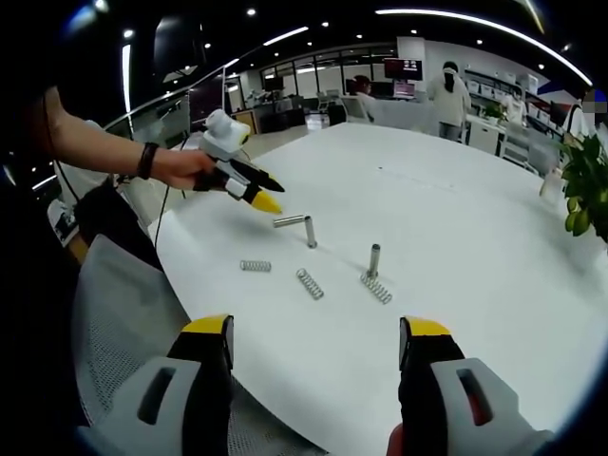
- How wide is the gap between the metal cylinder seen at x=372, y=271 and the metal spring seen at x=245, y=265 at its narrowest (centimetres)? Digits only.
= 14.8
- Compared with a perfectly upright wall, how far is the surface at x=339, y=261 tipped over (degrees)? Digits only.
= 90
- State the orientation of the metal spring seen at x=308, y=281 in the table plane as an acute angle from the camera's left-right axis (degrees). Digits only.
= 60
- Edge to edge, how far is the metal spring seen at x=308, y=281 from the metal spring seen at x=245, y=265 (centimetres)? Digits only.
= 4.7
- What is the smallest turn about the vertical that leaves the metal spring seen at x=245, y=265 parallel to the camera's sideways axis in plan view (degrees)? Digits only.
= 9
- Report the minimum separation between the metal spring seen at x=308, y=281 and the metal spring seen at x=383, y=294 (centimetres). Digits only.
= 5.5
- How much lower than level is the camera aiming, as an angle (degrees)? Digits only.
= 39
